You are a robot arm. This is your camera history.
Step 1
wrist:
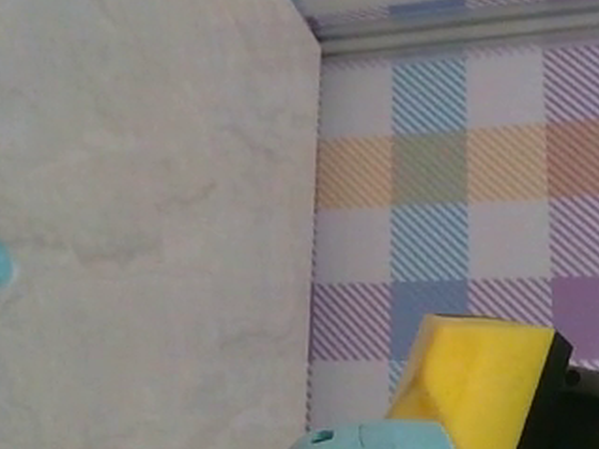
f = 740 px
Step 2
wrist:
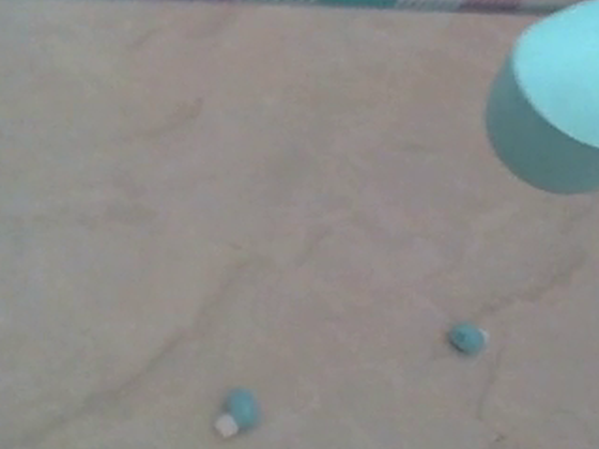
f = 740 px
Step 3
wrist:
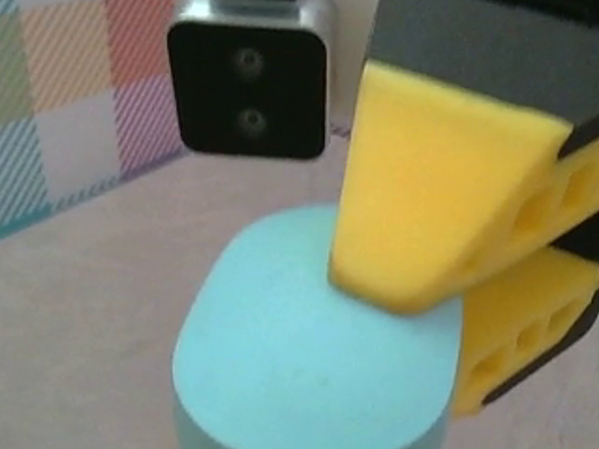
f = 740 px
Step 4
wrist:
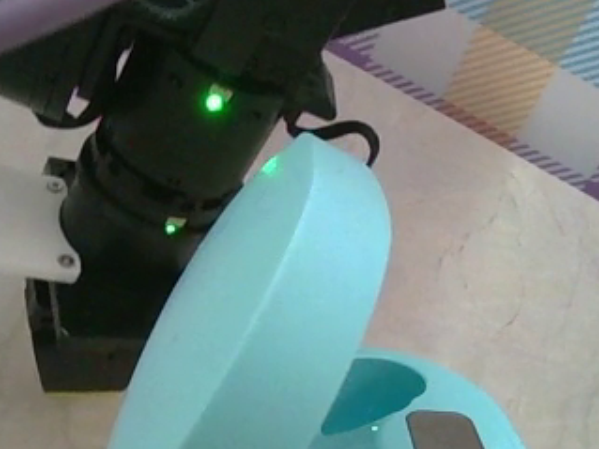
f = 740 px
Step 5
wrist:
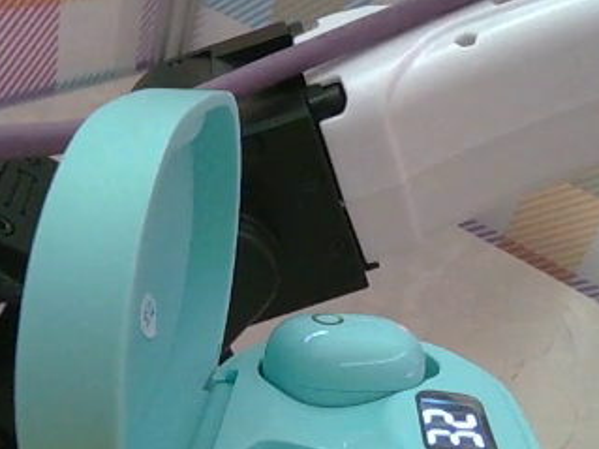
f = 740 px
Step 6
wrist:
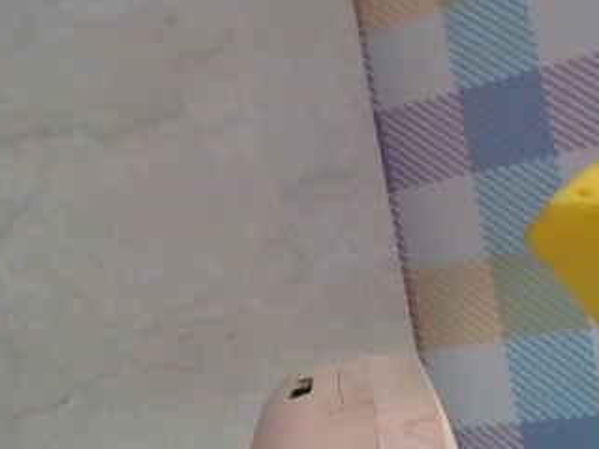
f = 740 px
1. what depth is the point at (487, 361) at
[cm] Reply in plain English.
75.4 cm.
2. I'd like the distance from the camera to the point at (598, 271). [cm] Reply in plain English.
The point at (598, 271) sits about 20.7 cm away.
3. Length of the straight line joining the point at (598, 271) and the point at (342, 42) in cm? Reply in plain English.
My estimate is 54.3 cm.
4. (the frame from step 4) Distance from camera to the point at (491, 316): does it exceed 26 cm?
yes
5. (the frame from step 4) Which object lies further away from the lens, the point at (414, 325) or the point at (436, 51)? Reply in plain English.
That would be the point at (436, 51).
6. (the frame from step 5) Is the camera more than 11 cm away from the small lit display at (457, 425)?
no
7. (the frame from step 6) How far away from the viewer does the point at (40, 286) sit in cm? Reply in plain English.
Somewhere near 35.1 cm.
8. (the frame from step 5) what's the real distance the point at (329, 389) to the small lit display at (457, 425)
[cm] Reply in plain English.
Somewhere around 1.6 cm.
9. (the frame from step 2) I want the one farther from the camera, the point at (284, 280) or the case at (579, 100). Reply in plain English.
The point at (284, 280).
